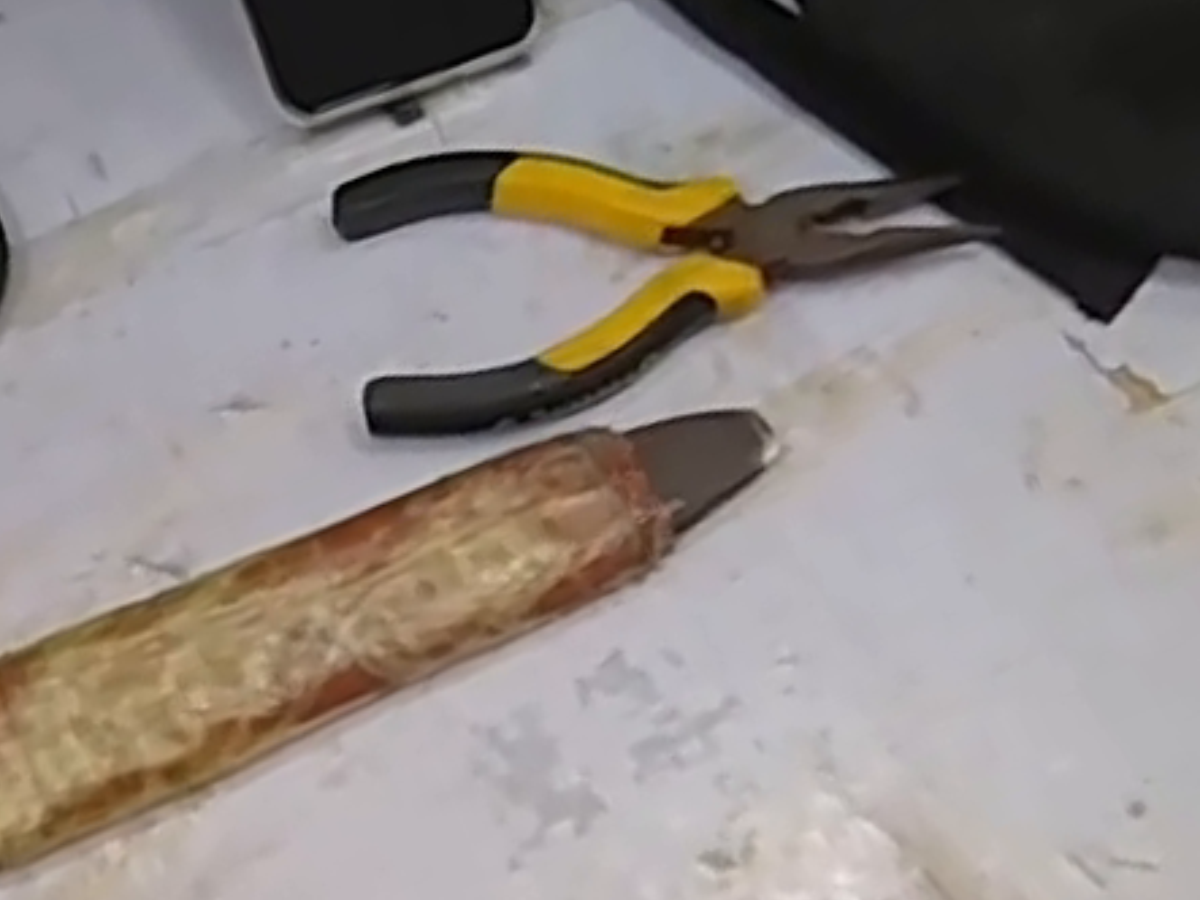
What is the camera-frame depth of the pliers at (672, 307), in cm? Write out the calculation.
Edge pixels: (332, 202), (991, 231)
Physical size parallel to the image plane ≈ 16.1 cm
Size in pixels = √((991 − 332)² + (231 − 202)²) = 660 px
Focal length ≈ 1720 px
Depth = focal length × physical size / size in pixels = 1720 × 16.1 / 660 = 42.0 cm
